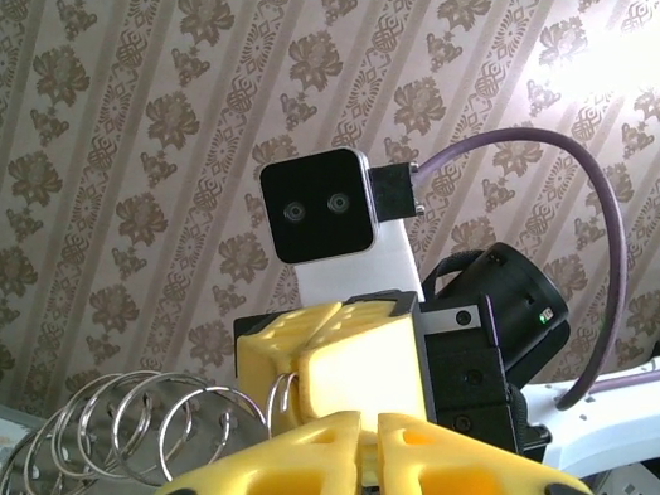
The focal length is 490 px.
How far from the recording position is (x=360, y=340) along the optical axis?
0.117 metres

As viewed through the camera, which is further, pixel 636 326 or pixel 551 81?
pixel 636 326

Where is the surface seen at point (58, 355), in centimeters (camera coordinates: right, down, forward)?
(-38.2, 15.3, 71.1)

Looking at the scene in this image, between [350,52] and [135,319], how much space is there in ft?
1.506

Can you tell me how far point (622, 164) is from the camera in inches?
24.71

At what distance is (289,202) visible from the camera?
19.6 centimetres

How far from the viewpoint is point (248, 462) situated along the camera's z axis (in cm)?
7.2

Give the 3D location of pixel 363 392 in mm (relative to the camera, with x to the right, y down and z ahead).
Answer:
(8, 33, 112)

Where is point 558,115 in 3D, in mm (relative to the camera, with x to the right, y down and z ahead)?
(296, -171, 616)

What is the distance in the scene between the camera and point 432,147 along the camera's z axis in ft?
2.068

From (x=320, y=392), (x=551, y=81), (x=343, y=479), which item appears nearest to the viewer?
(x=343, y=479)

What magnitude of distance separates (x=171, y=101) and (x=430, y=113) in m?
0.325

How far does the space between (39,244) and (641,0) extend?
2.737ft

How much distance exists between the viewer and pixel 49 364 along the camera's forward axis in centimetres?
71.6

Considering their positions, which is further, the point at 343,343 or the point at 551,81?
the point at 551,81

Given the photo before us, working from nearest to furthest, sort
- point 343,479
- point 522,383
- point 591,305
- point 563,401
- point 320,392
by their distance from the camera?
point 343,479, point 320,392, point 522,383, point 563,401, point 591,305

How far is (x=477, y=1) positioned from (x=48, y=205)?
0.605m

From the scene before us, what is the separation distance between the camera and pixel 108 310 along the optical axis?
2.274 feet

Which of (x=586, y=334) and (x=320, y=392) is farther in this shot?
(x=586, y=334)

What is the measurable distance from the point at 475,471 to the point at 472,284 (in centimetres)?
19.4

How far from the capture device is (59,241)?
67.3cm

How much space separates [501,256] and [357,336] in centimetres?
16.4

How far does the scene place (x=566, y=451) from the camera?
0.294 meters
